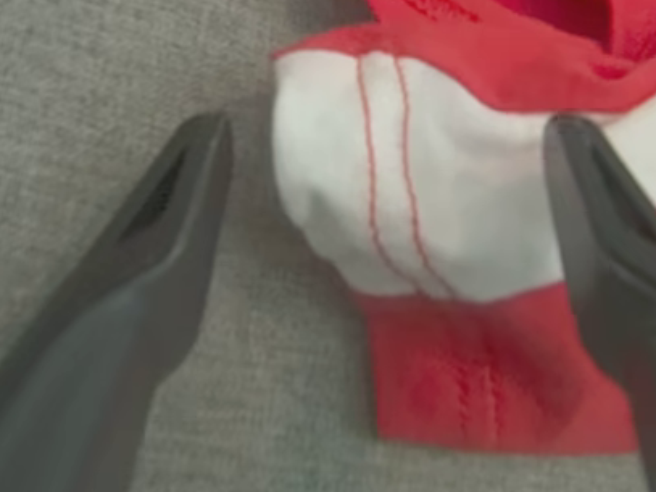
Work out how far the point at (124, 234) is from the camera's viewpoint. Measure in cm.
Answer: 8.6
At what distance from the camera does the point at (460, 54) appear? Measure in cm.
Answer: 11.5
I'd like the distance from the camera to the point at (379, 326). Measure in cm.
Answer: 12.3
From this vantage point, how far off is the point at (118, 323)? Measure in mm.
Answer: 76
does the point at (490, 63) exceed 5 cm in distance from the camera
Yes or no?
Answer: Yes.
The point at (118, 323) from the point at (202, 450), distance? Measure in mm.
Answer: 44
